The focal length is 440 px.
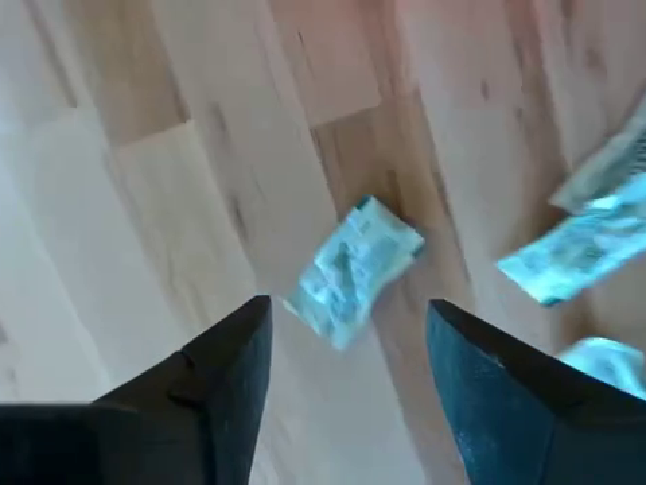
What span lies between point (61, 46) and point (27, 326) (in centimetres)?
13.1

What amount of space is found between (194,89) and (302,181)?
0.055 m

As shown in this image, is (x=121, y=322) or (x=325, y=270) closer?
(x=325, y=270)

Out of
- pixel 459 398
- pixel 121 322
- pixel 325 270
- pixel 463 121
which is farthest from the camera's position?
pixel 121 322

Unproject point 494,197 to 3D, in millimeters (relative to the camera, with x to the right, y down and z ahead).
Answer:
(65, -17, 167)

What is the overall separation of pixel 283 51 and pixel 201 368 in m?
0.131

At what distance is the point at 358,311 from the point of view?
18.4 cm

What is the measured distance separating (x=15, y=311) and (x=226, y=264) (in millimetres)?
112

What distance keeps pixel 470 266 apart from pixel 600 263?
0.045 metres

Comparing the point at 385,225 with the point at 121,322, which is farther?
the point at 121,322

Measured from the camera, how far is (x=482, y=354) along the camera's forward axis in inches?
3.05

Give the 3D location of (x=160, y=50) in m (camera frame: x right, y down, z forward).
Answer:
(-0.063, -0.074, 0.167)

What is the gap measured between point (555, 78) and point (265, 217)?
0.118m

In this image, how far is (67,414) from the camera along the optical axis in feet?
0.114

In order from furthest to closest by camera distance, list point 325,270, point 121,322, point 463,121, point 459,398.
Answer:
point 121,322
point 325,270
point 463,121
point 459,398

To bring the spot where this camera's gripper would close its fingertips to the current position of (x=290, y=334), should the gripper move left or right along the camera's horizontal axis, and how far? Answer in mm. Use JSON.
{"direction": "left", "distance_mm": 23}

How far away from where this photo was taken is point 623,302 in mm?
172

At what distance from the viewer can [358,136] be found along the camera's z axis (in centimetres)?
16.7

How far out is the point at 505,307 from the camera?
0.585 feet

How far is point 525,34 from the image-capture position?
0.151 m

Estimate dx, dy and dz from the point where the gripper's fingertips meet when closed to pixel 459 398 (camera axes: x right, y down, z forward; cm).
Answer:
(1.9, 1.1, -2.2)

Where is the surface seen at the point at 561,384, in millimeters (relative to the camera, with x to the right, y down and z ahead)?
(36, 21, 65)

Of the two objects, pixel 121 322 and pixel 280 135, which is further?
pixel 121 322

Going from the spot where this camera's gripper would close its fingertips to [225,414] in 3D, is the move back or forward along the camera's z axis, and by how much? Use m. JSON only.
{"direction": "back", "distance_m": 0.042}

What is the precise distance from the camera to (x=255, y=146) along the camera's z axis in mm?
173

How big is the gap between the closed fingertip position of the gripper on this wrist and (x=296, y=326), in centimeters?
8.6

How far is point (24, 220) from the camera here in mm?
193
